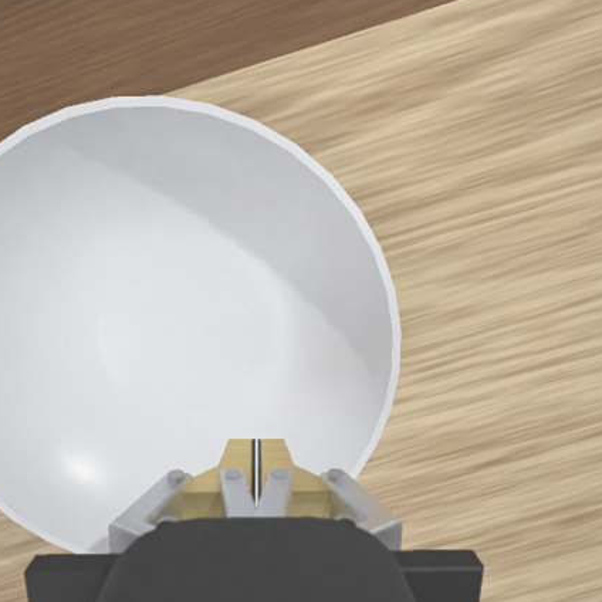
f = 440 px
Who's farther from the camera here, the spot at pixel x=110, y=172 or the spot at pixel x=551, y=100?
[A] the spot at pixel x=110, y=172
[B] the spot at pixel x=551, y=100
B
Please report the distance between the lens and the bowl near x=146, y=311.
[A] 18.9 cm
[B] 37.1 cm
A
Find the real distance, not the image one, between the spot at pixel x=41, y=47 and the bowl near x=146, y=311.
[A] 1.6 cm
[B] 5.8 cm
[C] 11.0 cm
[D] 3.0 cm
C
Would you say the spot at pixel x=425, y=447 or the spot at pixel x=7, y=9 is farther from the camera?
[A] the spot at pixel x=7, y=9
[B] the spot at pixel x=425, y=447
B
